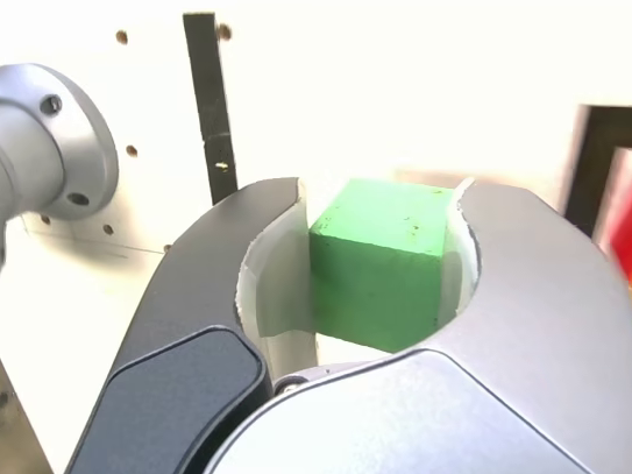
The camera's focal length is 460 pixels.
Operator: Say whether pixel (164, 195) sits closer to the lens than pixel (411, 461) does. Answer yes or no.
Robot: no
Operator: Say whether pixel (325, 11) sits closer to the lens than pixel (122, 427) does. Answer yes or no.
Robot: no
Operator: Say whether pixel (165, 195) sits closer to the lens than pixel (116, 322) does. Answer yes or no.
Robot: yes
Operator: Pixel (381, 143) — depth (metres)? No need to be exact. Reply in plain English.
Robot: Roughly 0.23 meters.
Operator: Please determine how far apart pixel (165, 195) and pixel (325, 11) are. Report lengths in metres. No need to be exact. Reply in plain English.
Robot: Close to 0.15 meters.
Operator: Tell me how far it is between pixel (381, 143) and pixel (116, 322). Report lengths in metres. No need to be exact. Reply in plain English.
Robot: My estimate is 0.26 meters.
